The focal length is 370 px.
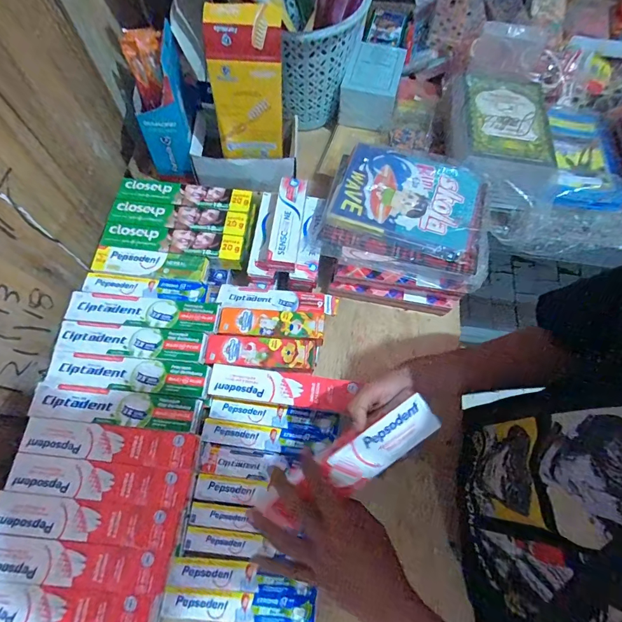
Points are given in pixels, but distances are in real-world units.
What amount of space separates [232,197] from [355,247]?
235mm

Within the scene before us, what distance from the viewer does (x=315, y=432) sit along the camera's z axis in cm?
54.5

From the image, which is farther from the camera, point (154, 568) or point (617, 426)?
point (154, 568)

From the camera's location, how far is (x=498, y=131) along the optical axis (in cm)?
62.7

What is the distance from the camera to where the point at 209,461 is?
527 mm

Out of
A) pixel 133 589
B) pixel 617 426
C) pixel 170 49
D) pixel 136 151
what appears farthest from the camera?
pixel 136 151

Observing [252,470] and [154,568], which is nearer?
[154,568]

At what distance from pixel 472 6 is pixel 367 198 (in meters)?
0.603

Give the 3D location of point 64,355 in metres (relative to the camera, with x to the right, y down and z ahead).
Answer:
(-0.352, 0.064, 0.532)

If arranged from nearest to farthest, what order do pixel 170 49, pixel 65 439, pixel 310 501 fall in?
pixel 310 501 → pixel 65 439 → pixel 170 49

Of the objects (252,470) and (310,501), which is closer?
(310,501)

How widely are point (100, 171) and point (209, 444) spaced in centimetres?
51.4

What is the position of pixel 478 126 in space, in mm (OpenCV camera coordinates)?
(284, -312, 629)

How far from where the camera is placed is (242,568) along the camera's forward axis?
19.04 inches

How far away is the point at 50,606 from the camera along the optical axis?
1.394 ft

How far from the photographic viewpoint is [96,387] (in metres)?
0.515

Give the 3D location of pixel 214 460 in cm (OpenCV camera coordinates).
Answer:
(-13.7, 21.3, 52.8)

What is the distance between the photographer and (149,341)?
540 millimetres

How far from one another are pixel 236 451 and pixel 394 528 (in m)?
0.246

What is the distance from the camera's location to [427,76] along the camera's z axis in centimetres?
82.9

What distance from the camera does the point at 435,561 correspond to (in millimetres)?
494

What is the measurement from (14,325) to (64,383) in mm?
101

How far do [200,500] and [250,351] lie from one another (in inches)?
8.39
